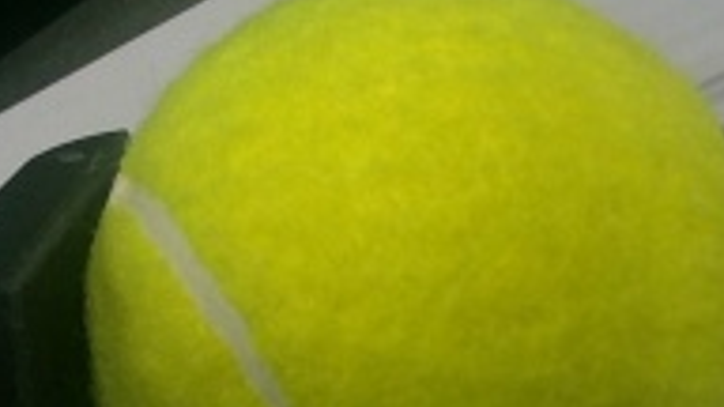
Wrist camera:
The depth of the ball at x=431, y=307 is 0.064 m.
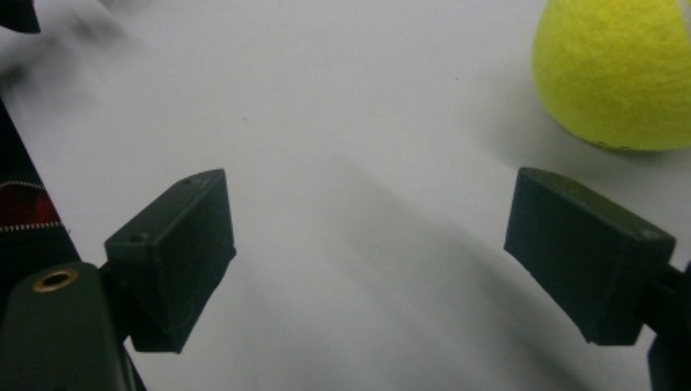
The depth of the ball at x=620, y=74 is 0.090 m.
